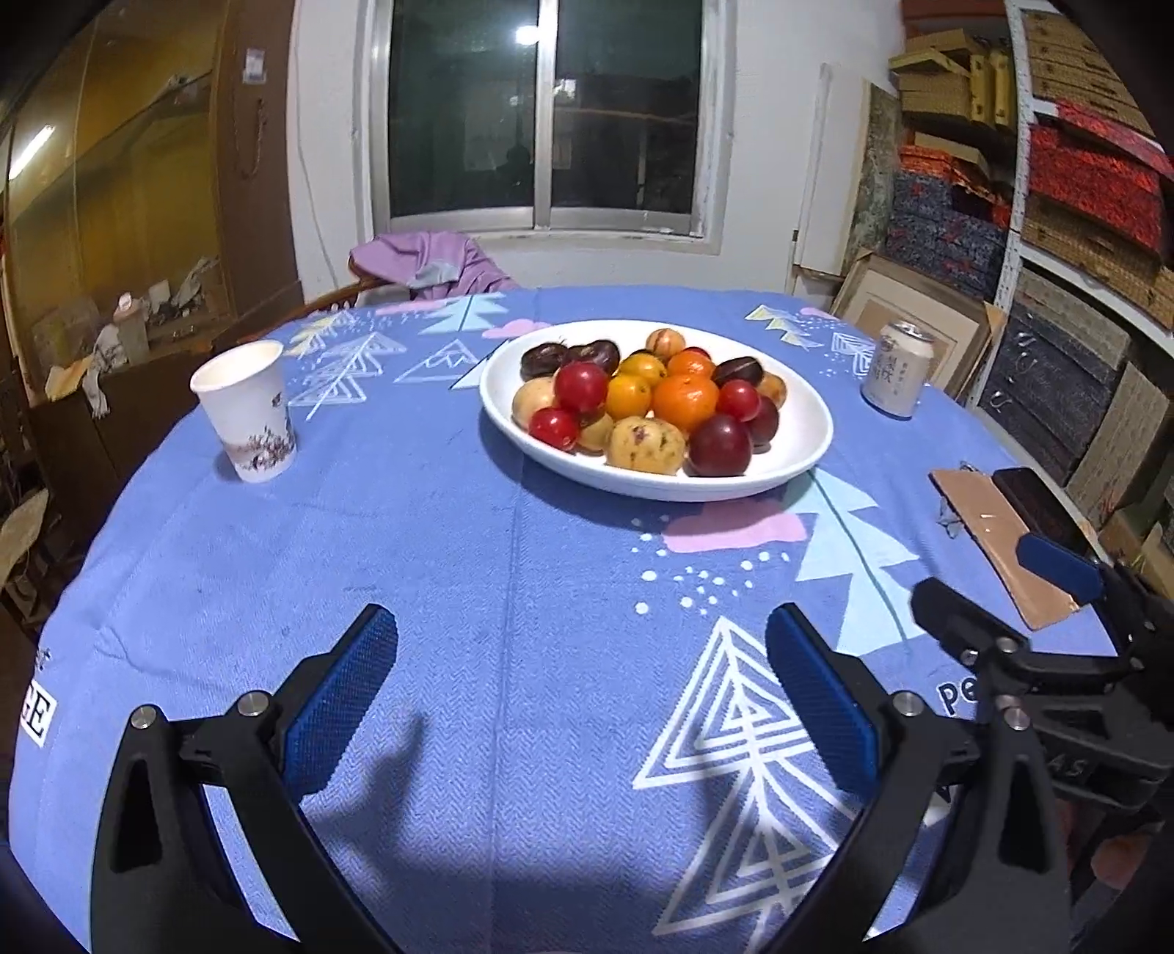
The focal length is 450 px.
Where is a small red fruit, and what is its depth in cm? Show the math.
Pixel: (552, 425)
Endpoints: (533, 416), (578, 436)
Apparent span = √((578 - 533)² + (436 - 416)²) = 49 px
Real span ≈ 2.9 cm
Depth = focal length · real span / apparent span = 450 · 2.9 / 49 = 26.6 cm
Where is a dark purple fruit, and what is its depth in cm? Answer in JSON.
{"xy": [719, 445], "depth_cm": 24.8}
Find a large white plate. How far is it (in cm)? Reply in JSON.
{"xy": [805, 419], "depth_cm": 31.2}
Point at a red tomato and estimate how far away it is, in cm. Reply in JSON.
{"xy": [739, 395], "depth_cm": 26.1}
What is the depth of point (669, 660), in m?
0.184
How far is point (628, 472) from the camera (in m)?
0.221
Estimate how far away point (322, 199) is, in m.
1.014
